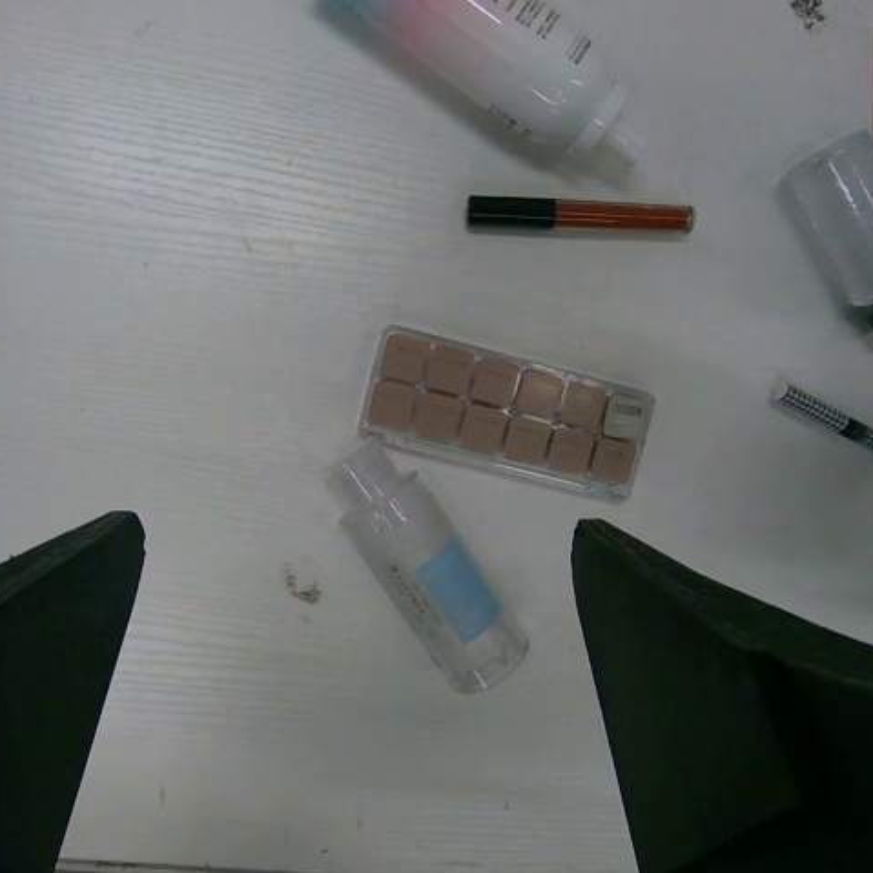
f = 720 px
Q1. If I nudge the brown palette horizontally to increase its separation from the gripper, does it move right or left?
A1. Right

Q2. Shifting the gripper to the camera's left: is that moving closer to the brown palette?
A2. No

